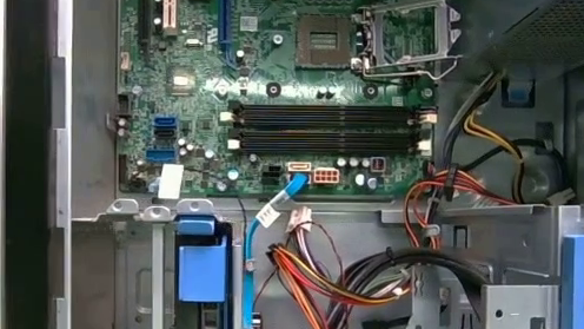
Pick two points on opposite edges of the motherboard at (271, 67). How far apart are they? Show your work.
True span ≈ 23.9 cm
Edges: (119, 67), (431, 67)
Span in pixels = 431 − 119 = 312 px
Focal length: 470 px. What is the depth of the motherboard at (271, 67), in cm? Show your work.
Depth = focal length × true span / span in pixels = 470 × 23.9 / 312 = 36.0 cm
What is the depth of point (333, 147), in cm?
35.7
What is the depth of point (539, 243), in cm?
22.9
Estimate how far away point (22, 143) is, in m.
0.20
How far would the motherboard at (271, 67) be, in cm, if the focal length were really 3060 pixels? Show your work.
Depth = focal length × true span / span in pixels = 3060 × 23.9 / 312 = 234.4 cm
